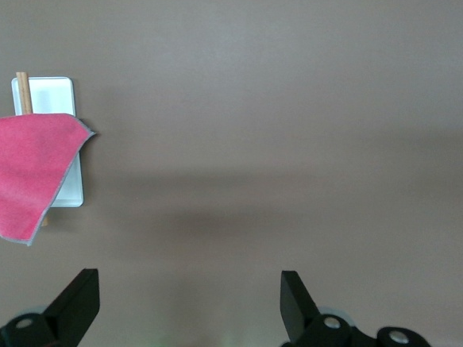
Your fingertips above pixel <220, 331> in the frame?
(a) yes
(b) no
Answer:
(a) yes
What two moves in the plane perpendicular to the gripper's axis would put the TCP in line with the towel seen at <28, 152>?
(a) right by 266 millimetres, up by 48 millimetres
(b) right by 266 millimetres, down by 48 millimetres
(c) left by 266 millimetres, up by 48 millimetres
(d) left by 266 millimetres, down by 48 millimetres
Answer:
(c) left by 266 millimetres, up by 48 millimetres
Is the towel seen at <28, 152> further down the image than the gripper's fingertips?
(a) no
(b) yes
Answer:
(a) no
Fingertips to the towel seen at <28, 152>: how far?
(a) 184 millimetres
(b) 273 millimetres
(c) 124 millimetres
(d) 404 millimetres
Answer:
(d) 404 millimetres
